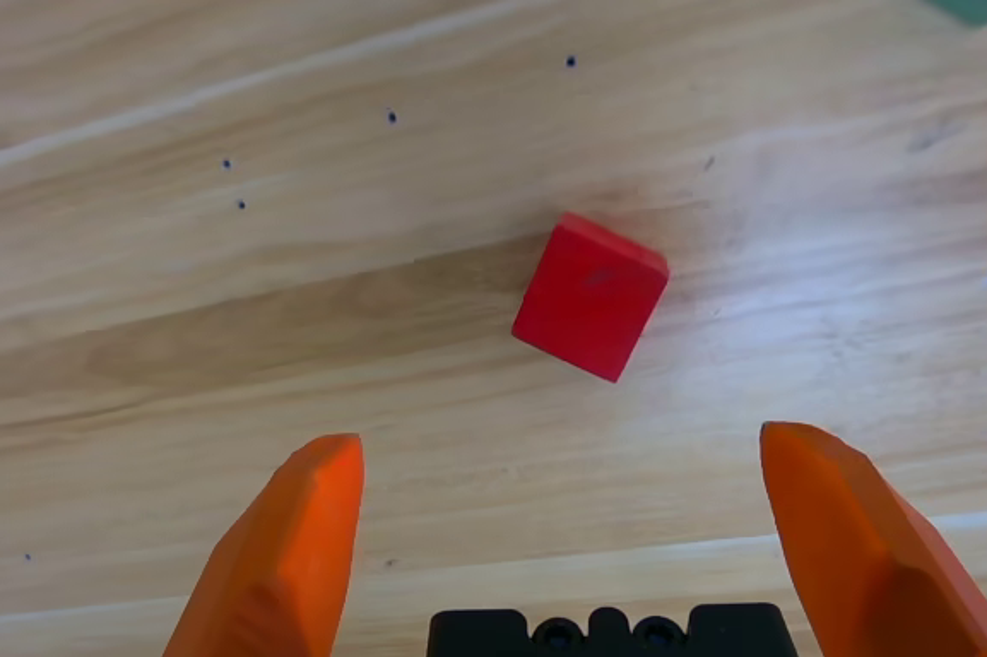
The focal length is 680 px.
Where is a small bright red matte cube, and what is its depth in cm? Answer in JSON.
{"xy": [597, 286], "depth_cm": 21.4}
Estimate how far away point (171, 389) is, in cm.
30.2
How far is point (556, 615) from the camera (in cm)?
31.5
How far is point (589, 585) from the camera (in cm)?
30.6
